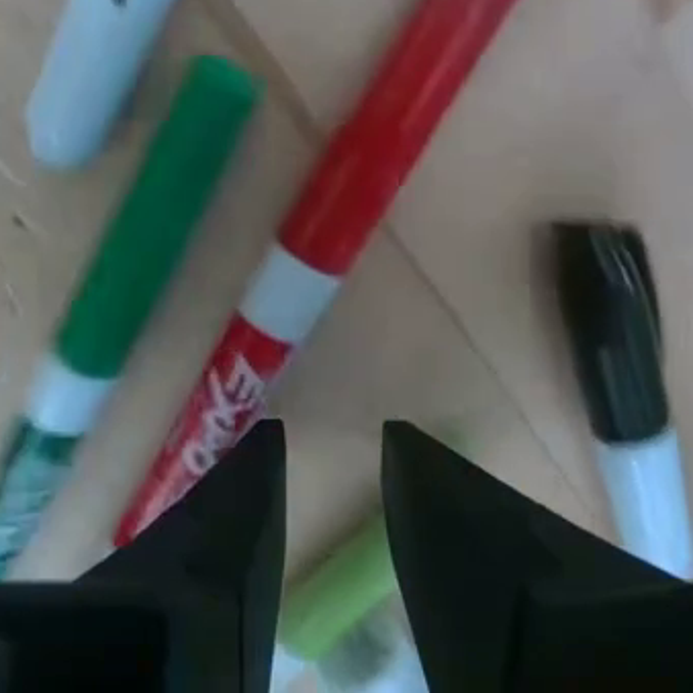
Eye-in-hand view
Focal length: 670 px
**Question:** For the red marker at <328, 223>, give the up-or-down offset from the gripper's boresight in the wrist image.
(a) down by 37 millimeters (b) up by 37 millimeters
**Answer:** b

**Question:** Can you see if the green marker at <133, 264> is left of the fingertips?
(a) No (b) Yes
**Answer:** b

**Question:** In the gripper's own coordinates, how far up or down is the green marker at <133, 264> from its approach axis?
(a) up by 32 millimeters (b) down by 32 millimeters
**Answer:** a

